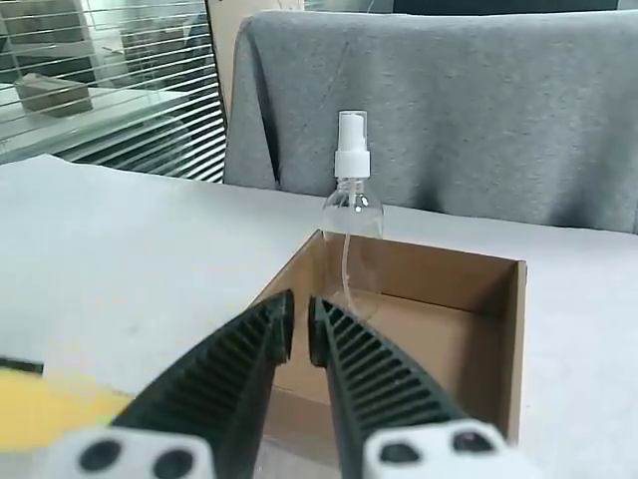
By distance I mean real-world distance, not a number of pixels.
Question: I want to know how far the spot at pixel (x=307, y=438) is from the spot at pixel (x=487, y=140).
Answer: 13.3in

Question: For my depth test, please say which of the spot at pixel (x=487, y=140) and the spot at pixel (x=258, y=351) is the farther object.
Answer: the spot at pixel (x=487, y=140)

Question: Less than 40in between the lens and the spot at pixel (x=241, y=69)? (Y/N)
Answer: Y

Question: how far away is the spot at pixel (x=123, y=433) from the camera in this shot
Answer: 2.9in

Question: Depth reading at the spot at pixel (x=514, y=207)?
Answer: 18.6in

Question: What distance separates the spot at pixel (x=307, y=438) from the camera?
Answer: 10.0in

